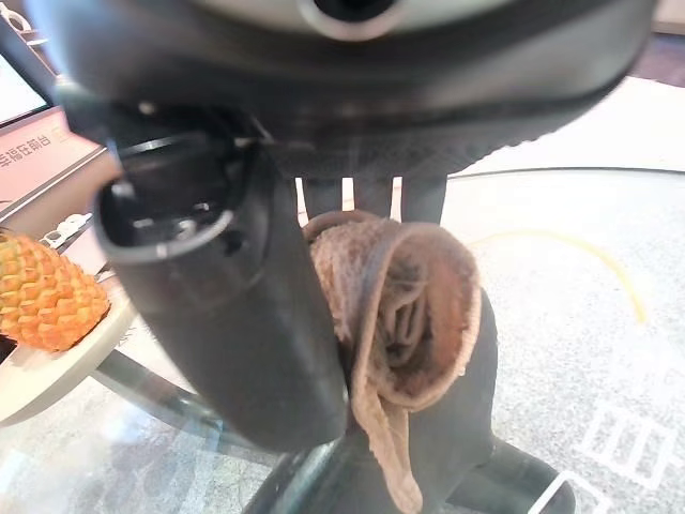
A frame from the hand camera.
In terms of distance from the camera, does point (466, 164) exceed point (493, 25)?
yes
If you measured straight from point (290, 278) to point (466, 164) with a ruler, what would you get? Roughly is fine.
4 cm
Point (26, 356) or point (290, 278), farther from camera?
point (26, 356)
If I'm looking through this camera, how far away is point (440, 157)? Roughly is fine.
7 cm
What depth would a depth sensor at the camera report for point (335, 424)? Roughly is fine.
8 cm
